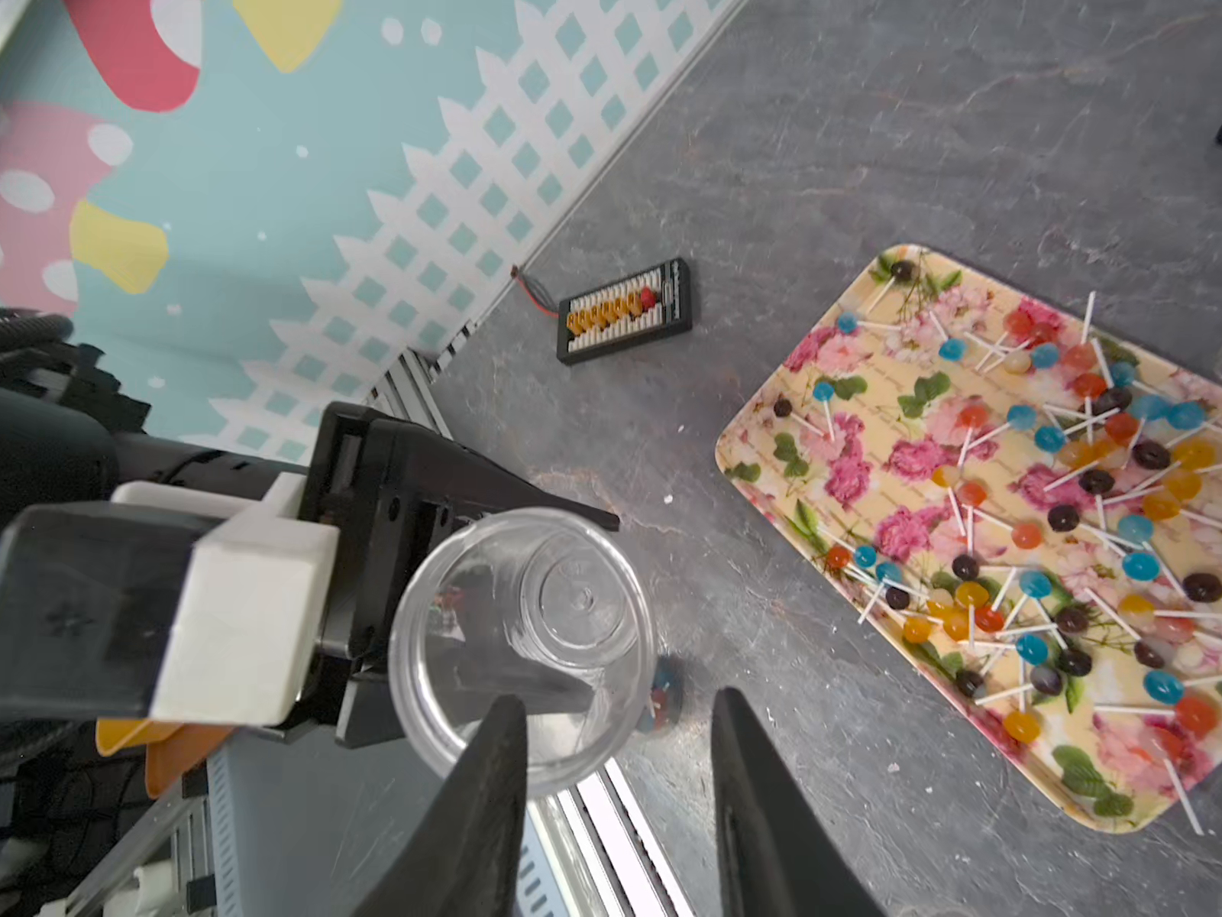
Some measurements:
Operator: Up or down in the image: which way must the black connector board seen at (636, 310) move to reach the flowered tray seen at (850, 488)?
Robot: down
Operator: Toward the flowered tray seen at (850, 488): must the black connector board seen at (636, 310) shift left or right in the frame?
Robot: right
